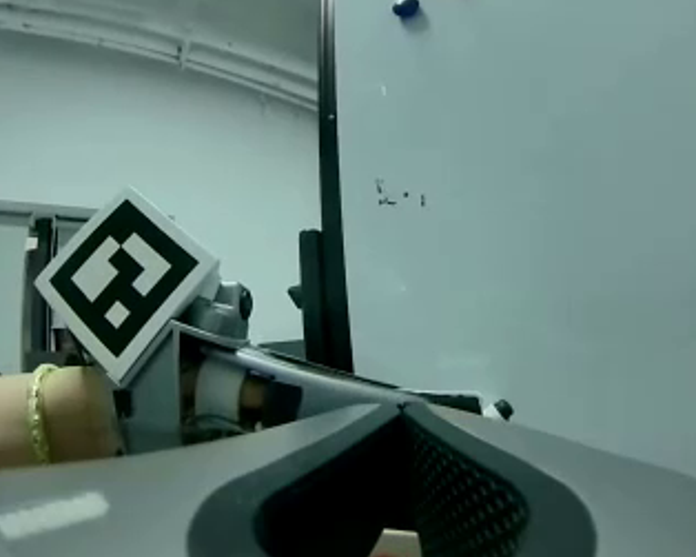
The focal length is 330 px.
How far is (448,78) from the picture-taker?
0.861 ft

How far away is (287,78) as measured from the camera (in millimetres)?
2139

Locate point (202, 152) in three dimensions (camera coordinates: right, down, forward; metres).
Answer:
(-0.959, -0.794, 2.041)

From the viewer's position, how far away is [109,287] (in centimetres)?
12.6

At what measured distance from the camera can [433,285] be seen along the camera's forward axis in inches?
10.00

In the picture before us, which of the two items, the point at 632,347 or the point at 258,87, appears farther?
the point at 258,87

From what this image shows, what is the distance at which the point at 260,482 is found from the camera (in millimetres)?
68

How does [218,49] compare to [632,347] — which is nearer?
[632,347]

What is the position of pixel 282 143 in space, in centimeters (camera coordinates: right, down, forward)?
(-49.6, -97.1, 232.9)

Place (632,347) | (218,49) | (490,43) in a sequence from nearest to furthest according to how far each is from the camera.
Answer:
1. (632,347)
2. (490,43)
3. (218,49)

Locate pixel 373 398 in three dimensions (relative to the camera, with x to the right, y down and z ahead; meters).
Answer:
(0.011, 0.055, 0.151)

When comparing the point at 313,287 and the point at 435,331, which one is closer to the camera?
the point at 435,331

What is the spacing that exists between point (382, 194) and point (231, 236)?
1947 mm

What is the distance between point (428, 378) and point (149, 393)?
0.189 metres

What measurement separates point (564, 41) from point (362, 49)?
8.00 inches

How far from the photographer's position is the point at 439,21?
0.272m

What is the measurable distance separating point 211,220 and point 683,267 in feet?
7.121

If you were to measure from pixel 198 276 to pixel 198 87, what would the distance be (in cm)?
252.2

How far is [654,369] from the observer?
0.574ft

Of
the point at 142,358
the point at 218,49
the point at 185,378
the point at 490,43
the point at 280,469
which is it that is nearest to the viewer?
the point at 280,469

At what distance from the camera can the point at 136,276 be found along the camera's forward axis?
130 mm

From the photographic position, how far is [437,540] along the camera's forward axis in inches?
3.24

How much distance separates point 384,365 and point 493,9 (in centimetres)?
35.1
